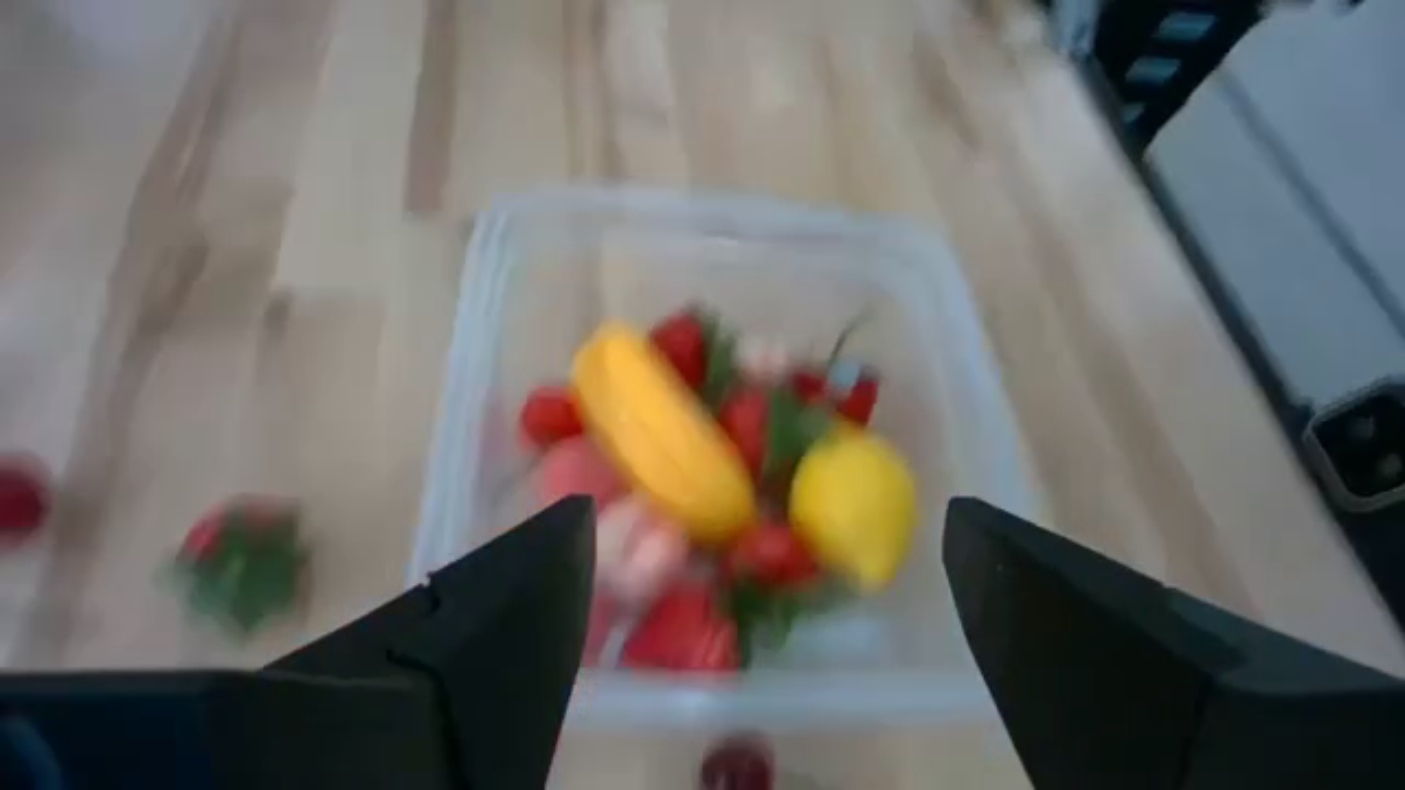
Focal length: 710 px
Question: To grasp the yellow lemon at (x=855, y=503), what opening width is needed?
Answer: It measures about 4.3 centimetres.

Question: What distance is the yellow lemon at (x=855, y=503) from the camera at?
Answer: Looks like 23.3 centimetres.

